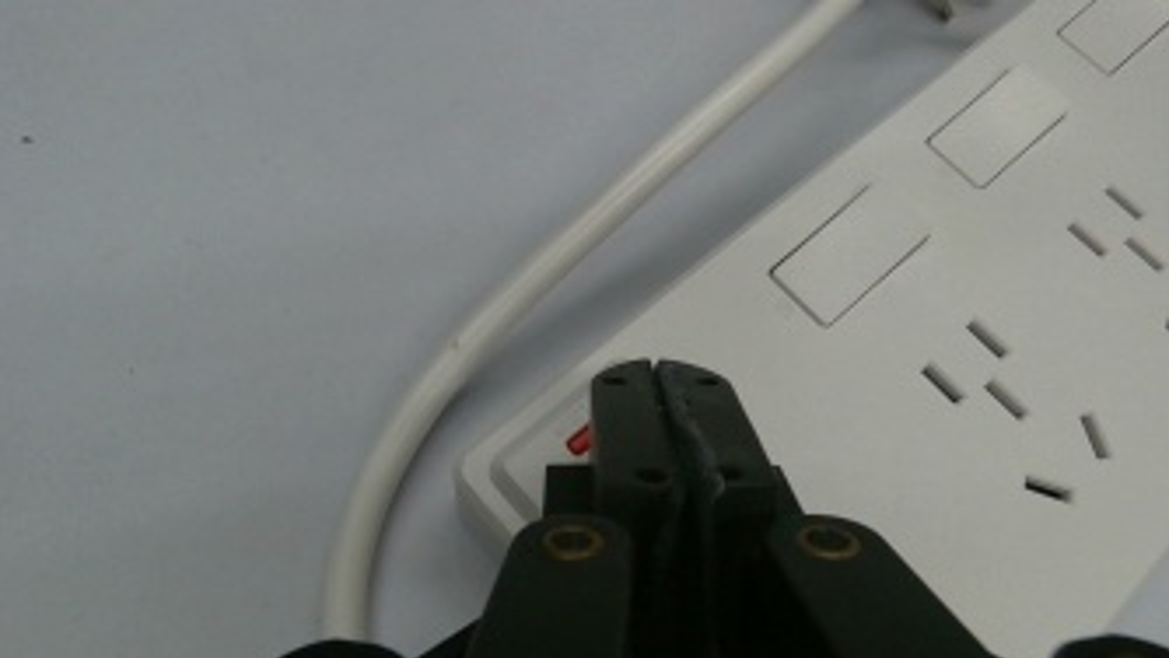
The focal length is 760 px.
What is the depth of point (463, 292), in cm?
15.1
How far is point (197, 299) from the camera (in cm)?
14.5
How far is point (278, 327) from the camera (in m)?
0.145
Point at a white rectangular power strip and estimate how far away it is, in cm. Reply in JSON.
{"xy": [1016, 323], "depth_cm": 13.2}
